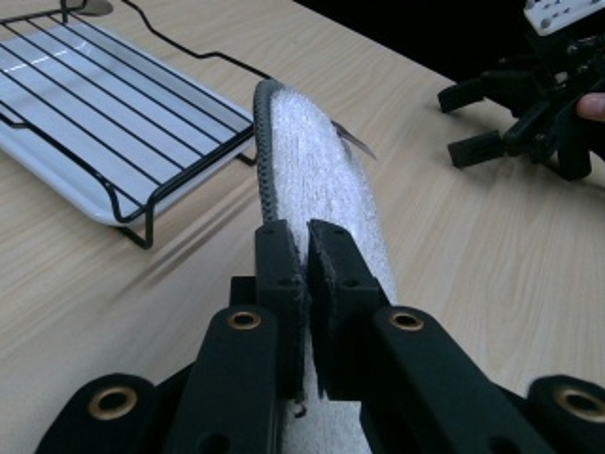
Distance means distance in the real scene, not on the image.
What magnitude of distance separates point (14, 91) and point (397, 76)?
38.1 cm

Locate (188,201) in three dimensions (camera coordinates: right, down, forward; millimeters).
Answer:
(-72, -16, 252)

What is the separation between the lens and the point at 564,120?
33.6 cm

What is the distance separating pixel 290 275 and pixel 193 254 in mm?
156

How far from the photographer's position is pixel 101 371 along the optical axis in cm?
17.0

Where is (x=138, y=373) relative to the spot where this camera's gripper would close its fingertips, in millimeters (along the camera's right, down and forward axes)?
(-72, 59, 62)

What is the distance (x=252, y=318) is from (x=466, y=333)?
214 mm

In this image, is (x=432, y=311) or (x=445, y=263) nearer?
(x=432, y=311)

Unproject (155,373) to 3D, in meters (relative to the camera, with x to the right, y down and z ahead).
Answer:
(-0.066, 0.066, 0.178)

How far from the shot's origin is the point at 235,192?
0.270 metres

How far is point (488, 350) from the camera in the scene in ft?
0.818

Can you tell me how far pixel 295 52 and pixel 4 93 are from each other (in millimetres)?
285

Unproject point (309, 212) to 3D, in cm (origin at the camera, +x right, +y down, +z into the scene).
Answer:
(0.2, -0.4, 13.0)

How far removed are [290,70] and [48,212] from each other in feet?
0.909

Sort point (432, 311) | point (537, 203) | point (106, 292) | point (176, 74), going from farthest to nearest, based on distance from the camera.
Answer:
1. point (537, 203)
2. point (176, 74)
3. point (432, 311)
4. point (106, 292)

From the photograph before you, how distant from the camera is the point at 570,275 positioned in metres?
0.322

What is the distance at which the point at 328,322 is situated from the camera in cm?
8.1

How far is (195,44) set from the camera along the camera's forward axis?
0.390 metres

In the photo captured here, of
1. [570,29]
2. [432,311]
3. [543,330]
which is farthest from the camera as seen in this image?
[570,29]

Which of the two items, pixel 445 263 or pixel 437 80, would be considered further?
pixel 437 80

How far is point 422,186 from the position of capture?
0.343 m

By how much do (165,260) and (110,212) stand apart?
39 mm

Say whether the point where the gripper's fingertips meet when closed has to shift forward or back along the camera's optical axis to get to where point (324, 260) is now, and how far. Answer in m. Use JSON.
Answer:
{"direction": "back", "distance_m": 0.023}

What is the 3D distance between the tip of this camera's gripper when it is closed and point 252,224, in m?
0.147

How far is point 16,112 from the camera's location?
244 millimetres

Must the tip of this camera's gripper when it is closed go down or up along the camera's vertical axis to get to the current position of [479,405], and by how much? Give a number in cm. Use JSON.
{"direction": "down", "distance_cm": 1.6}

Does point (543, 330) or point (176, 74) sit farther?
point (176, 74)
